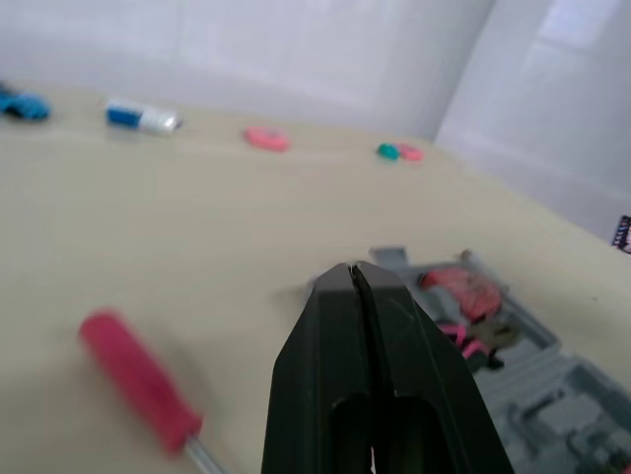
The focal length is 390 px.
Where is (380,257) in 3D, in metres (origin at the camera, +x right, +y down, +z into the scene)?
(0.053, 0.016, 0.336)

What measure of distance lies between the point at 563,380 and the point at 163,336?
0.885 ft

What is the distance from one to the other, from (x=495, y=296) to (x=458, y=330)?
81 mm

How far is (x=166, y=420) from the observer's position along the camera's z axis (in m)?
0.173

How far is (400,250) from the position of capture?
353 millimetres

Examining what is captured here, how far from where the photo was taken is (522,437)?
0.715ft

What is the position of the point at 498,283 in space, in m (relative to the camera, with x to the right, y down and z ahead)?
(0.182, 0.046, 0.394)

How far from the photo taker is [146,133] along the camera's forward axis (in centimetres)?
47.7

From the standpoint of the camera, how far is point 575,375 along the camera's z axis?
0.280 metres

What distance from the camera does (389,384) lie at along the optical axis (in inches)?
2.32

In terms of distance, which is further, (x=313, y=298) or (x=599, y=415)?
(x=599, y=415)

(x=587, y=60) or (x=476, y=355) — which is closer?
(x=476, y=355)

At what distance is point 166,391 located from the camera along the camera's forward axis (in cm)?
18.1

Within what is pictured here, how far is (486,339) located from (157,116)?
0.452 meters

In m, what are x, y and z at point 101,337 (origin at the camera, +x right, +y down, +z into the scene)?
(-0.112, 0.051, 0.197)

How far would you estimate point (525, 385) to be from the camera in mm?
257

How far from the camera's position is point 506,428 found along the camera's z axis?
0.223 m

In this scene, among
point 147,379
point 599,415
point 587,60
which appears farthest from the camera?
point 587,60

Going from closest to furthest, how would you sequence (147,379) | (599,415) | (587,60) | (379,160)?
(147,379) < (599,415) < (379,160) < (587,60)

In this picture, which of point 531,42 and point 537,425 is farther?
point 531,42

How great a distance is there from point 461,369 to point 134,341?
178 mm

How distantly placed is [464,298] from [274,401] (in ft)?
0.952
